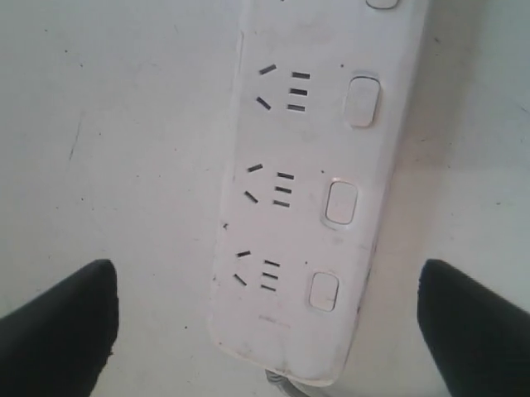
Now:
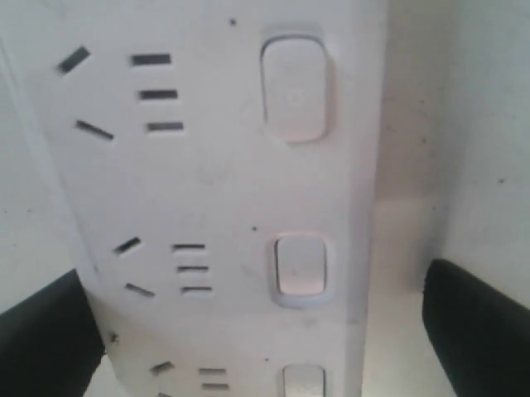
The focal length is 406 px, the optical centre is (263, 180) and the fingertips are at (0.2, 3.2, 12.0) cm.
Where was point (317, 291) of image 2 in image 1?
[347, 221]
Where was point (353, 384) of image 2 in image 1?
[354, 295]
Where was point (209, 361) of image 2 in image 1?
[272, 256]
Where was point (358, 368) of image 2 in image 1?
[359, 283]
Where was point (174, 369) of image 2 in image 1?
[250, 255]
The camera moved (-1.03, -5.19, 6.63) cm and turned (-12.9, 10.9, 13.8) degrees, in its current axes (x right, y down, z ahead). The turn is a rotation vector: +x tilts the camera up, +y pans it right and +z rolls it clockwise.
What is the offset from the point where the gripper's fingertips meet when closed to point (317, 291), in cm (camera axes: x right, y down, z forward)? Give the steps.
In image 1: (347, 221)
Lens distortion: small
With the camera's turn undone = (347, 221) rotated by (12.9, -10.9, -13.8) degrees = (266, 118)
Shift in y = 118 - 291 = -173 px
Pixels from centre = 118 - 180 = -62 px
Depth = (focal length × move down - pixels from centre × move ahead) / shift = (406 × (-5.19) - (-62) × 6.63) / (-173) = (-2107.14 - (-411.06)) / (-173) = -1696.08 / (-173) = 9.8 cm
Right of the camera = (x - centre x) × depth / focal length = (317 - 263) × 9.8 / 406 = 1.3 cm
Down from the camera = (y - centre y) × depth / focal length = (291 - 180) × 9.8 / 406 = 2.7 cm
From the fingertips = (right, down, depth) - fingertips = (1.3, 2.7, 9.8) - (0.2, 3.2, 12.0) = (1.1, -0.5, -2.2) cm
Between the fingers? maybe
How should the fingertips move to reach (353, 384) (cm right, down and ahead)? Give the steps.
In image 1: (354, 295)
Lens distortion: small
With the camera's turn undone = (354, 295) rotated by (12.9, -10.9, -13.8) degrees = (287, 185)
Shift in y = 185 - 384 = -199 px
Pixels from centre = 185 - 180 = 5 px
Depth = (focal length × move down - pixels from centre × move ahead) / shift = (406 × (-5.19) - 5 × 6.63) / (-199) = (-2107.14 - 33.15) / (-199) = -2140.29 / (-199) = 10.8 cm
Right of the camera = (x - centre x) × depth / focal length = (353 - 263) × 10.8 / 406 = 2.4 cm
Down from the camera = (y - centre y) × depth / focal length = (384 - 180) × 10.8 / 406 = 5.4 cm
From the fingertips = (right, down, depth) - fingertips = (2.4, 5.4, 10.8) - (0.2, 3.2, 12.0) = (2.2, 2.2, -1.2) cm
Between the fingers? maybe
